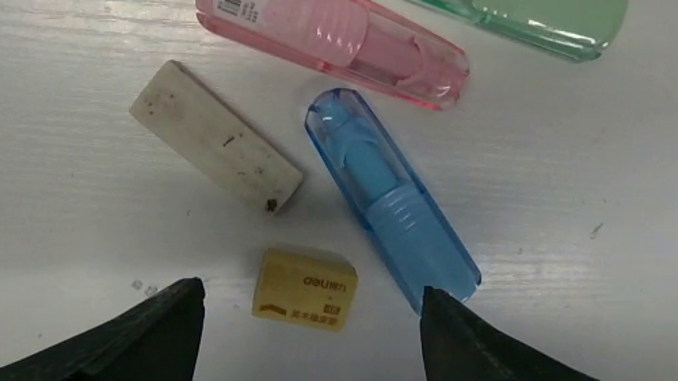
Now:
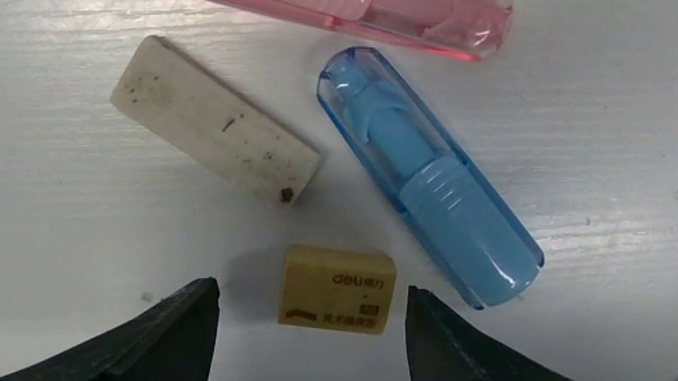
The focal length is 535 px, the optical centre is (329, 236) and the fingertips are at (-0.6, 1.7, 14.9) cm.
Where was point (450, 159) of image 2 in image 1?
[410, 188]
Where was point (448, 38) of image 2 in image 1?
[416, 89]
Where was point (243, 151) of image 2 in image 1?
[238, 164]
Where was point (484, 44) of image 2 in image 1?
[445, 97]
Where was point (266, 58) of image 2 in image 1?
[264, 89]
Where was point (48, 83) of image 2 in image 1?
[74, 89]
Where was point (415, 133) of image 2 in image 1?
[383, 164]
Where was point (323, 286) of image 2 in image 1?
[295, 286]
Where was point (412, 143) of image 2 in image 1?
[380, 171]
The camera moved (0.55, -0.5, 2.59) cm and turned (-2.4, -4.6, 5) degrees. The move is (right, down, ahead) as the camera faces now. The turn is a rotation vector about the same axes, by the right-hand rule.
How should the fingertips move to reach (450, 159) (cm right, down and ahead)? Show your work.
Match in image 1: (410, 188)
Lens distortion: small
Corrected for the turn = (410, 188) rotated by (2.4, 4.6, -5) degrees = (449, 155)
Shift in y = 155 - 159 = -4 px, too small to triangulate
Depth ~ 14.2 cm
Right of the camera = (x - centre x) * depth / focal length = (450 - 329) * 14.2 / 535 = 3.2 cm
Down from the camera = (y - centre y) * depth / focal length = (159 - 236) * 14.2 / 535 = -2.0 cm
Offset = (right, down, depth) - fingertips = (3.2, -2.0, 14.2) - (-0.6, 1.7, 14.9) = (3.8, -3.7, -0.7) cm
Would the fingertips close on that exact spot? no
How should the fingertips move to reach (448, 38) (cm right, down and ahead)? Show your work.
Match in image 1: (416, 89)
Lens distortion: small
Corrected for the turn = (416, 89) rotated by (2.4, 4.6, -5) degrees = (448, 53)
Shift in y = 53 - 38 = 15 px
Pixels from centre = 53 - 236 = -183 px
Depth = (focal length * move down - pixels from centre * move ahead) / shift = (535 * (-0.5) - (-183) * 2.59) / 15 = (-267.5 - (-473.97)) / 15 = 206.47 / 15 = 13.8 cm
Right of the camera = (x - centre x) * depth / focal length = (448 - 329) * 13.8 / 535 = 3.1 cm
Down from the camera = (y - centre y) * depth / focal length = (38 - 236) * 13.8 / 535 = -5.1 cm
Offset = (right, down, depth) - fingertips = (3.1, -5.1, 13.8) - (-0.6, 1.7, 14.9) = (3.7, -6.8, -1.1) cm
Would the fingertips close on that exact spot? no
